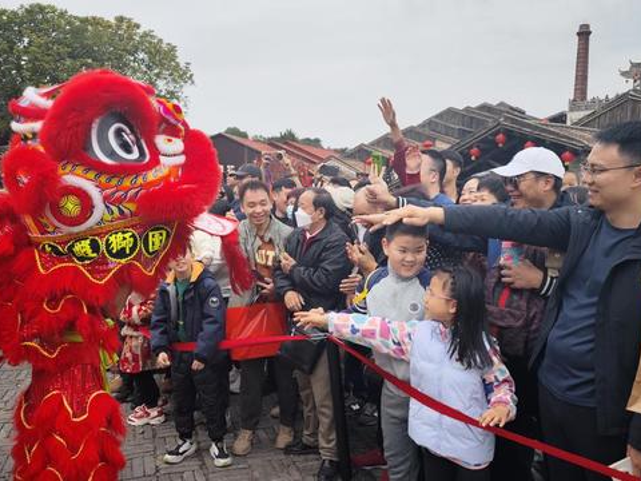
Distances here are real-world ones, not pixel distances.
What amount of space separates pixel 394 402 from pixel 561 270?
1.16 m

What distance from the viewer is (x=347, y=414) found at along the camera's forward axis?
4741mm

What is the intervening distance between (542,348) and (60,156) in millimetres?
2302

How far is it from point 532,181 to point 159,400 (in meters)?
3.76

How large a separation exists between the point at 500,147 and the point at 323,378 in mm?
8033

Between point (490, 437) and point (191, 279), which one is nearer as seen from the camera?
point (490, 437)

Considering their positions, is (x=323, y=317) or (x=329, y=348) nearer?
(x=323, y=317)

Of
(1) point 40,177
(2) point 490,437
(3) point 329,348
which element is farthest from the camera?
(3) point 329,348

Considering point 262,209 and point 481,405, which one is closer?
point 481,405

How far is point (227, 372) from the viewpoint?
13.4ft

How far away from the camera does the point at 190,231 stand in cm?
252

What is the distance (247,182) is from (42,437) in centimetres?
264

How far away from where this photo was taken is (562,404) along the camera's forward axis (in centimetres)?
226

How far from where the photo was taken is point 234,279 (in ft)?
10.00

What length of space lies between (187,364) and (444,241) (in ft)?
6.96

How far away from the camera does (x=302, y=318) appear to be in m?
2.79

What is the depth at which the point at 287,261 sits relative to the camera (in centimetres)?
405

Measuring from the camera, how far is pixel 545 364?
7.85ft

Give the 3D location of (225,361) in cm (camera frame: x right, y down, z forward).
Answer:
(-73, 92, 399)

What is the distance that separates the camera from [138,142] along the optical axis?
229cm

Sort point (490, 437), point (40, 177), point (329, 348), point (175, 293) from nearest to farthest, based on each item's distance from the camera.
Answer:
1. point (40, 177)
2. point (490, 437)
3. point (329, 348)
4. point (175, 293)

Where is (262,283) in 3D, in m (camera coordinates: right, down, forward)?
(-0.49, 0.37, 4.39)

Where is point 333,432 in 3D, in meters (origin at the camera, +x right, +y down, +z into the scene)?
(0.09, 1.38, 3.74)
